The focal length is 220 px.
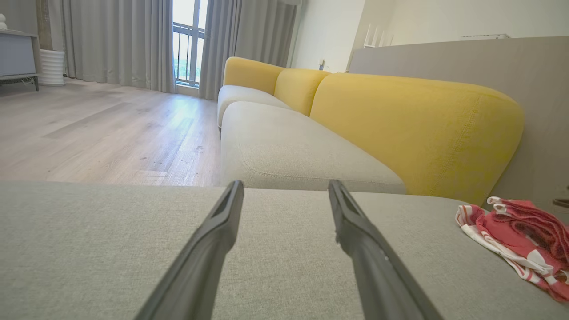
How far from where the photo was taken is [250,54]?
3.274 m

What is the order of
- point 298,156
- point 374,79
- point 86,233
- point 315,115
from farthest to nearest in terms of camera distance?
point 315,115 > point 374,79 > point 298,156 > point 86,233

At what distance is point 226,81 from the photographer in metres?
2.595

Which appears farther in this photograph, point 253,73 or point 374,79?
point 253,73

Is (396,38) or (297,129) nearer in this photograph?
(297,129)

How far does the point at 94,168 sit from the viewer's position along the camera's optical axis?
0.989 metres

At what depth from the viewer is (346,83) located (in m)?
1.246

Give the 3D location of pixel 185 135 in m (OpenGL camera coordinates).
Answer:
(-0.760, 0.263, -1.667)

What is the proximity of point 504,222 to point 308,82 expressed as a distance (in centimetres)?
158.0

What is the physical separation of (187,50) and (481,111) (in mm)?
3682

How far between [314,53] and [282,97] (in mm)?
675

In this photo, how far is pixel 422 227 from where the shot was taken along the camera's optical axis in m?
0.355

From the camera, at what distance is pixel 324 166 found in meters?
0.627

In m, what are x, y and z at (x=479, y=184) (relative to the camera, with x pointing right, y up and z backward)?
(0.664, -0.052, -0.713)

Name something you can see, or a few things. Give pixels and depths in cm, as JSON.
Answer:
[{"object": "yellow backrest", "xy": [413, 129], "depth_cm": 76.3}]

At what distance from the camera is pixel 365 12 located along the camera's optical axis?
1.645 meters

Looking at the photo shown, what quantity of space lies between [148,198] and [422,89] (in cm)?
90.6

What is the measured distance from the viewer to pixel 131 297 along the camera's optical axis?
163mm
